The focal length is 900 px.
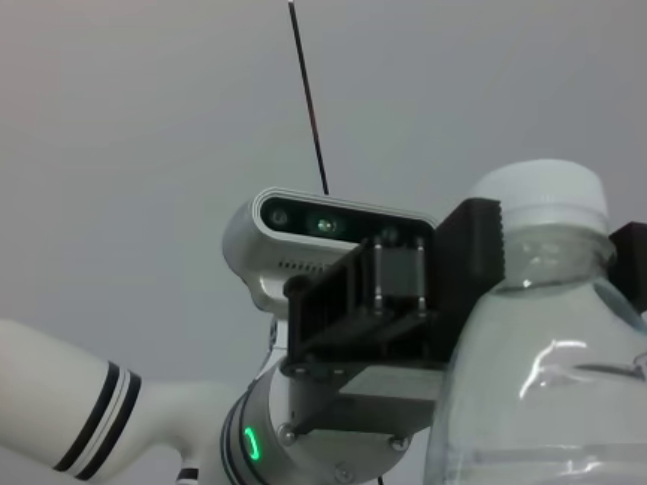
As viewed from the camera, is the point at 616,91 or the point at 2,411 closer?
the point at 2,411

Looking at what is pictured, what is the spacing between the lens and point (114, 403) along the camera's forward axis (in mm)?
450

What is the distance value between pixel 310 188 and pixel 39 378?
35.1cm

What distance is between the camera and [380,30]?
0.739m

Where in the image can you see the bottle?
[573,476]

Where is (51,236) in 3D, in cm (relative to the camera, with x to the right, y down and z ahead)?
(-21.8, -0.4, 73.9)

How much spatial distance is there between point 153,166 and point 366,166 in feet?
0.570

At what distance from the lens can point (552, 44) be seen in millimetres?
751

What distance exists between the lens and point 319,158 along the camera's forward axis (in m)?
0.749

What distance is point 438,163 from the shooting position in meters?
0.758

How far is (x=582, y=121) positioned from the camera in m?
0.761

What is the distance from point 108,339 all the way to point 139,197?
0.397ft

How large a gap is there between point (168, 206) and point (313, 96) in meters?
0.148

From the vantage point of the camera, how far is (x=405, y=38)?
29.20 inches

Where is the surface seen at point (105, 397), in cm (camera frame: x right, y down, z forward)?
(-10.7, 7.7, 44.9)

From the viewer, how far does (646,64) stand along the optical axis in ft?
2.486
